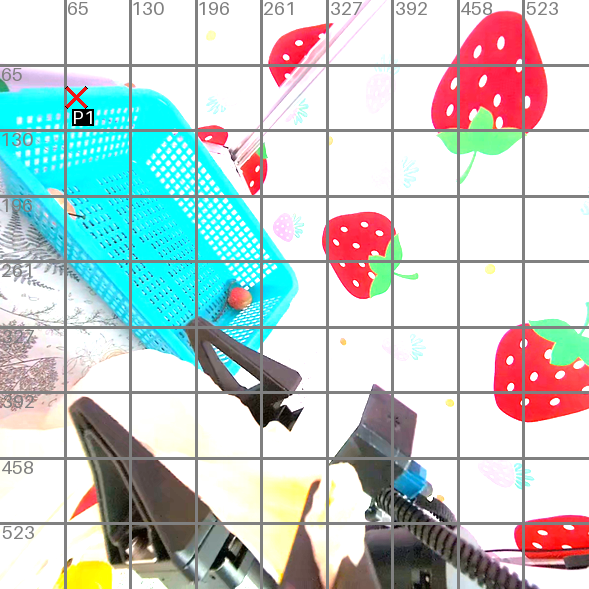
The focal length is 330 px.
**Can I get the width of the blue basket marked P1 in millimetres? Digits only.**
252

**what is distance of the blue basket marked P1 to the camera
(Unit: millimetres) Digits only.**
381

